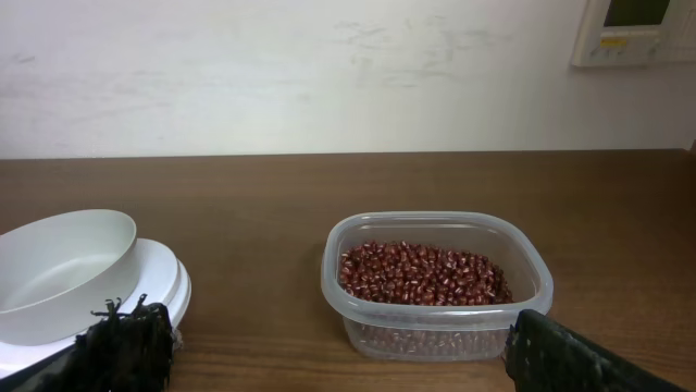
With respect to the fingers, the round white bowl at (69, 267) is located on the left.
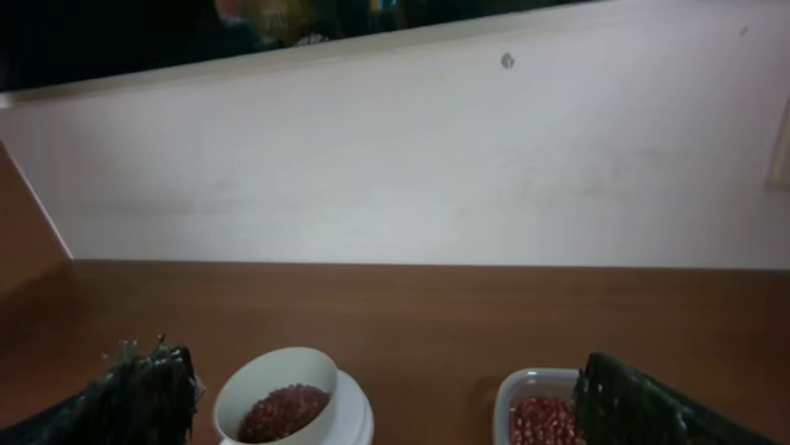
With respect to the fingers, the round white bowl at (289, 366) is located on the left.
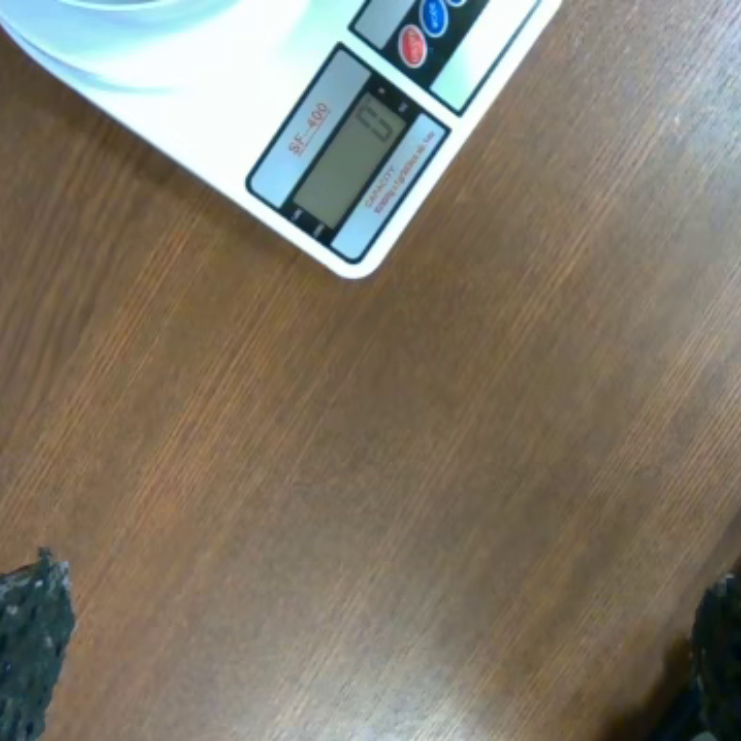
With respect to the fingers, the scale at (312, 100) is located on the left.
